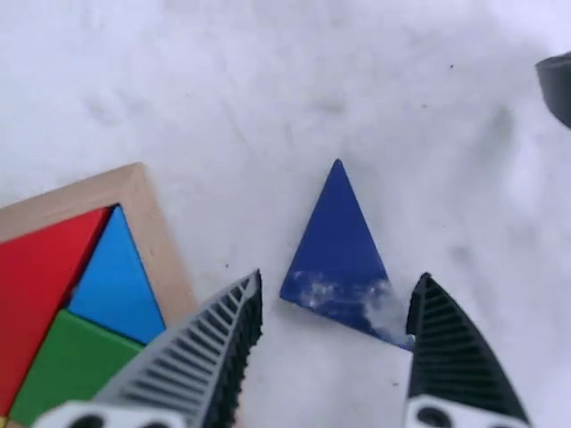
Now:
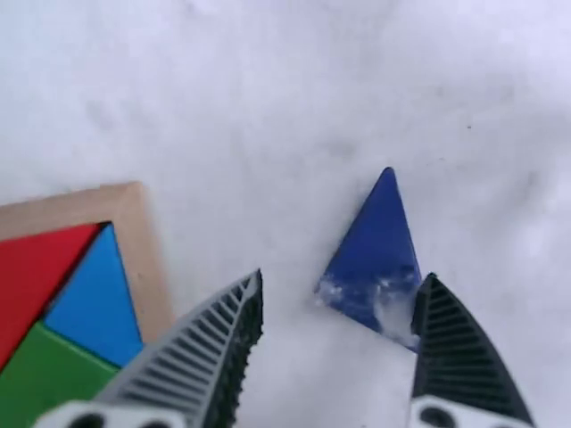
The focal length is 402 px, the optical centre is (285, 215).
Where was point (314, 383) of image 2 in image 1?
[342, 343]
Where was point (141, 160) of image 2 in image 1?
[142, 143]
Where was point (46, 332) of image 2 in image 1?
[72, 317]
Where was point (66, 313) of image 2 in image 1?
[88, 297]
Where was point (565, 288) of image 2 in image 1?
out of view
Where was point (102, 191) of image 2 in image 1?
[107, 175]
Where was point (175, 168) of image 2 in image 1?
[175, 147]
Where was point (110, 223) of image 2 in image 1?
[118, 205]
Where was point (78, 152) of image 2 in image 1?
[81, 145]
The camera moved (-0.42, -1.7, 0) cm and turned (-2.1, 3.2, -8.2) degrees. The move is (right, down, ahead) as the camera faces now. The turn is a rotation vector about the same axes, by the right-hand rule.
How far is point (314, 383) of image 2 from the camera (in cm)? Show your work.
Same point in image 1: (342, 343)
Lens distortion: small
Without the rotation = (342, 343) rotated by (2.1, -3.2, 8.2) degrees = (301, 331)
Shift in y = 331 − 383 = -52 px
Pixels from centre = 331 − 215 = 116 px
Depth = (focal length × move down − pixels from centre × move ahead) / shift = (402 × (-1.7) − 116 × 0) / (-52) = (-683.4 − 0) / (-52) = -683.4 / (-52) = 13.1 cm
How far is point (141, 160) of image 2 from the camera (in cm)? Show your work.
Same point in image 1: (142, 143)
Lens distortion: small
Without the rotation = (142, 143) rotated by (2.1, -3.2, 8.2) degrees = (128, 104)
Shift in y = 104 − 160 = -56 px
Pixels from centre = 104 − 215 = -111 px
Depth = (focal length × move down − pixels from centre × move ahead) / shift = (402 × (-1.7) − (-111) × 0) / (-56) = (-683.4 − 0) / (-56) = -683.4 / (-56) = 12.2 cm
